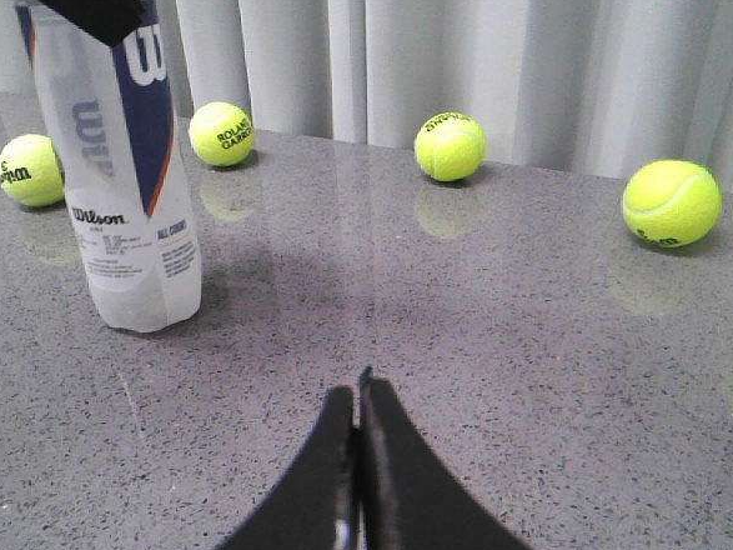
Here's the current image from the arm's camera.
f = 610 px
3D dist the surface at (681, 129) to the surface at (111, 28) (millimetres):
514
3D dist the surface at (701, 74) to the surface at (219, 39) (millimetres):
532
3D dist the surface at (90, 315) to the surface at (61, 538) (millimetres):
184
